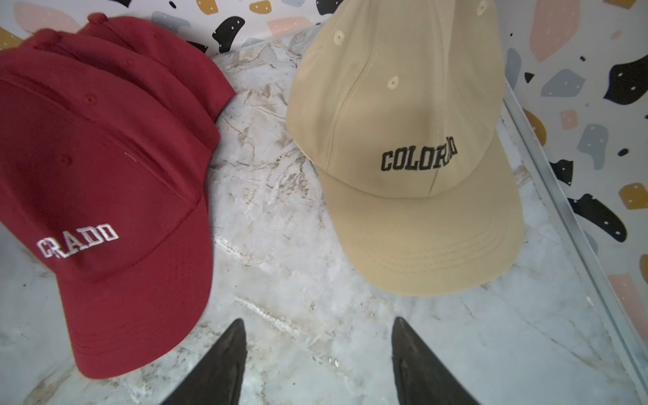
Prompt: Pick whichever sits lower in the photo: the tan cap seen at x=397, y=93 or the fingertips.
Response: The fingertips are lower in the photo.

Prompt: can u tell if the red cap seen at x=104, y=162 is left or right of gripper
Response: That's left.

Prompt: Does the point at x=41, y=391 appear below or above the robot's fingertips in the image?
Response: In the image, the point at x=41, y=391 is below the robot's fingertips.

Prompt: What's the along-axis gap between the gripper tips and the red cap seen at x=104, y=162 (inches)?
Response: Something like 4.3 in.

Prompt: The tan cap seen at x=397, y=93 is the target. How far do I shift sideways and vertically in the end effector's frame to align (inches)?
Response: You'd move 2.2 in to the right and 3.1 in up.

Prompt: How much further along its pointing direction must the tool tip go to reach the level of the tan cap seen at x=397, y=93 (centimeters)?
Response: Still 12.4 cm.

